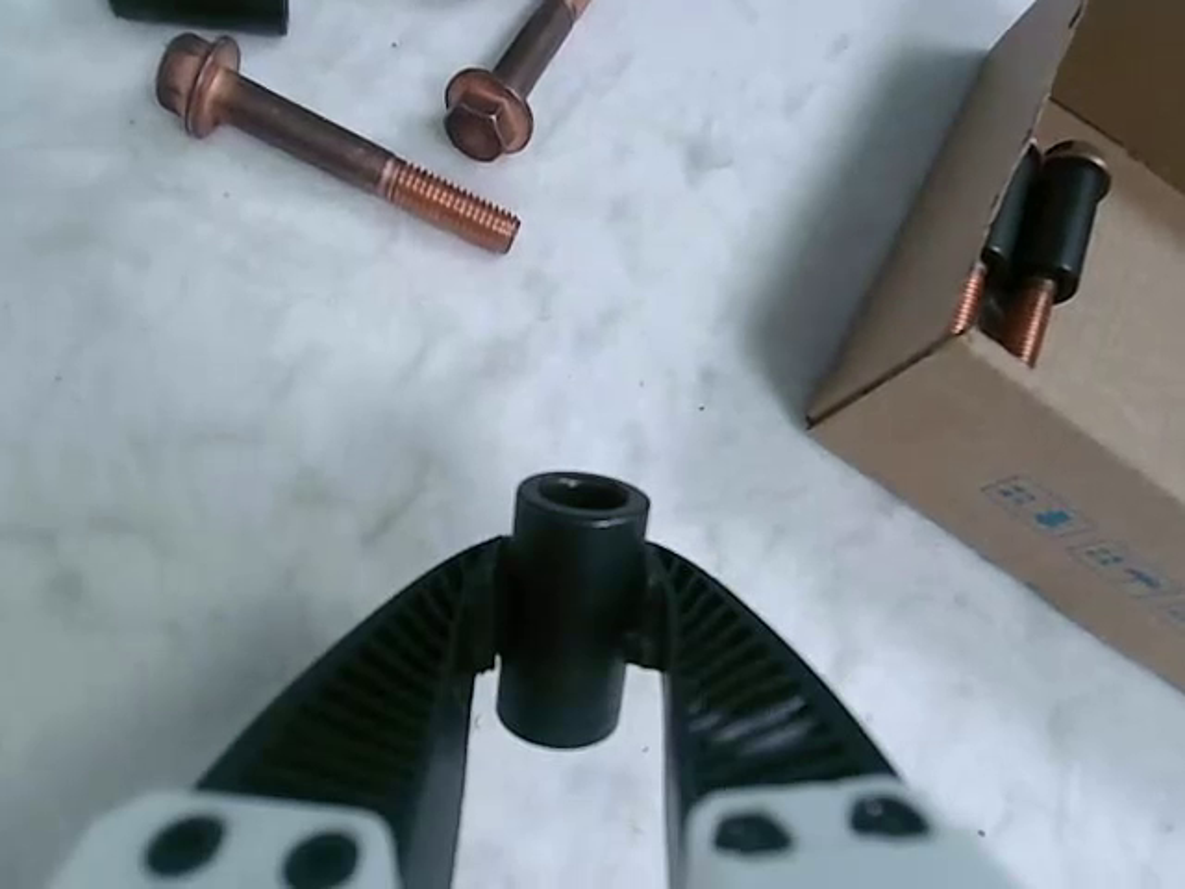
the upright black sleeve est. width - 20 millimeters.
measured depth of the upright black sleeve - 115 millimeters.
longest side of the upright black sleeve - 41 millimeters.
